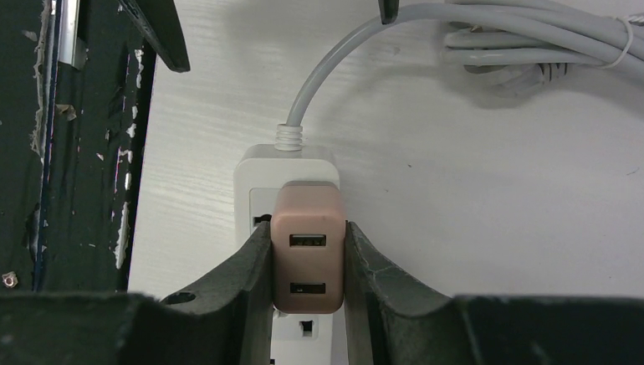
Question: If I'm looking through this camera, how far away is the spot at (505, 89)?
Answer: about 216 mm

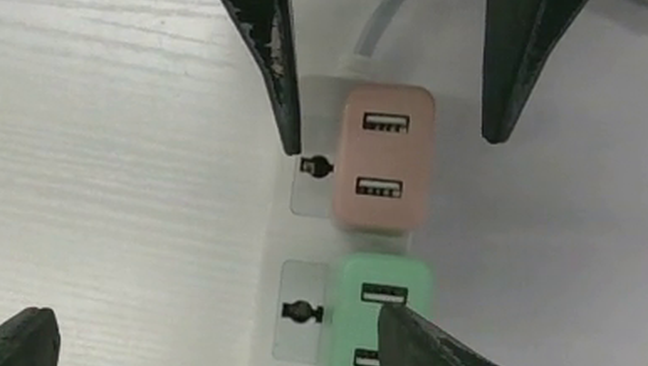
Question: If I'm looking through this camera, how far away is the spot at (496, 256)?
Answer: about 280 mm

